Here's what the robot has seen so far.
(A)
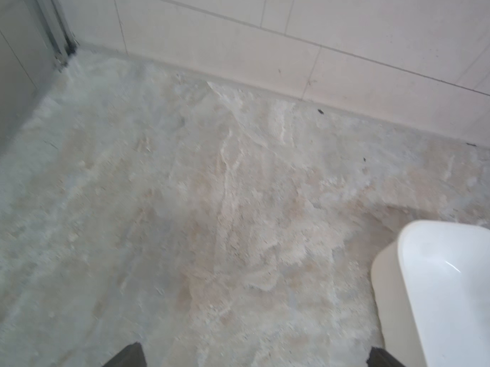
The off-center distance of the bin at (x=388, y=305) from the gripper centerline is 0.132 metres to the right.
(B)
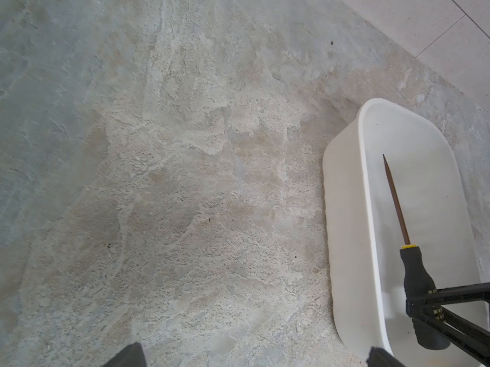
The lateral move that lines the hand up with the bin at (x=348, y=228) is 0.081 metres to the right.
